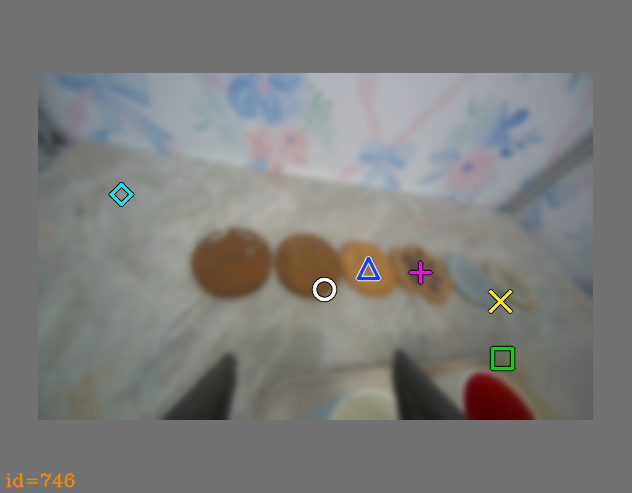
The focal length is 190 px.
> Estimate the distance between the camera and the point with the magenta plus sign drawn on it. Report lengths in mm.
362 millimetres.
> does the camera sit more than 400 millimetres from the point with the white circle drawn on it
Nope.
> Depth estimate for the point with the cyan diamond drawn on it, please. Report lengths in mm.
315 millimetres.
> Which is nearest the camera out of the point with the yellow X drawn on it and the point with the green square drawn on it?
The point with the green square drawn on it.
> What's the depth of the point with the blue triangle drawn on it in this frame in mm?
340 millimetres.
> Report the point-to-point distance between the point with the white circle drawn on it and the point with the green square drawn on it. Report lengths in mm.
281 millimetres.
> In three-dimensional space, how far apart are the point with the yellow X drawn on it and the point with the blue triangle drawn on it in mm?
280 millimetres.
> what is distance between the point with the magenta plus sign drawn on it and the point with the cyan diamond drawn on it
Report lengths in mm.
526 millimetres.
